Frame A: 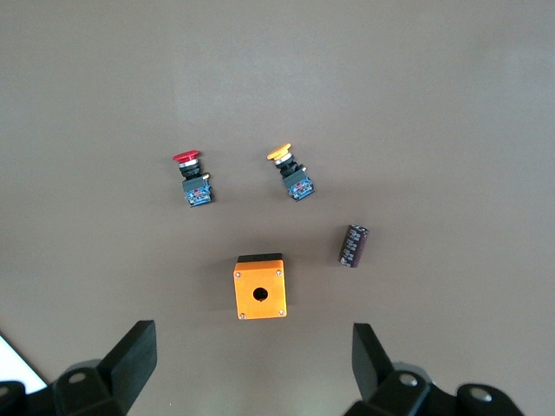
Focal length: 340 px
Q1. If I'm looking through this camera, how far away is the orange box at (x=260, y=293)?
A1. 51.1 centimetres.

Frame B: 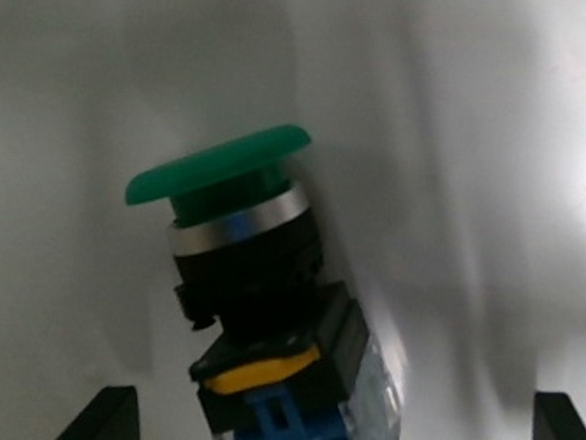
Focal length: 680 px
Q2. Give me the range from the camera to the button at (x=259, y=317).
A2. 14.1 centimetres.

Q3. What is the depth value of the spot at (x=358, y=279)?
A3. 16.6 centimetres.

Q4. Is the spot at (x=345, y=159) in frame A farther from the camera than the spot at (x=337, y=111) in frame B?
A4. Yes.

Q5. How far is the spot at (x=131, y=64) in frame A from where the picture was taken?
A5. 47.1 centimetres.

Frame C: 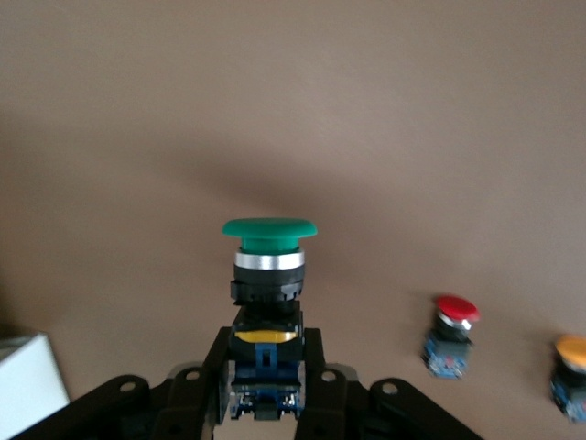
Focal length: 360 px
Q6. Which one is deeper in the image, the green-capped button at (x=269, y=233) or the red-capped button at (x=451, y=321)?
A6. The red-capped button.

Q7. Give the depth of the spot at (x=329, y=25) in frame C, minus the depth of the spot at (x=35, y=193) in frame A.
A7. -20.0 centimetres.

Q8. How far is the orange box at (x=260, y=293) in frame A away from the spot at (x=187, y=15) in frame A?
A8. 41.1 centimetres.

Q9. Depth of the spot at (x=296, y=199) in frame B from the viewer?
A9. 14.2 centimetres.

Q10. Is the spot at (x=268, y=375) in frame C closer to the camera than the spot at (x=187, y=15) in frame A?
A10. Yes.

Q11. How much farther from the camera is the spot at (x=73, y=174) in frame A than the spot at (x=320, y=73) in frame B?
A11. 35.0 centimetres.

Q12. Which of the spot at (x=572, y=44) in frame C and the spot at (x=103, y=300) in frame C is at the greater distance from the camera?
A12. The spot at (x=103, y=300) in frame C.

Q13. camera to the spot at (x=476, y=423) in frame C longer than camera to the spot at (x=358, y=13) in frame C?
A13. Yes.

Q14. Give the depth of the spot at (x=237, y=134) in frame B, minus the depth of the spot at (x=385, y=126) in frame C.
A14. -16.6 centimetres.

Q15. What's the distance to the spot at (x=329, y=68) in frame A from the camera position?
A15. 47.7 centimetres.

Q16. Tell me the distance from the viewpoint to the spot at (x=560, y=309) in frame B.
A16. 15.7 centimetres.

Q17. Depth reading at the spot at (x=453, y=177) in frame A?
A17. 51.6 centimetres.

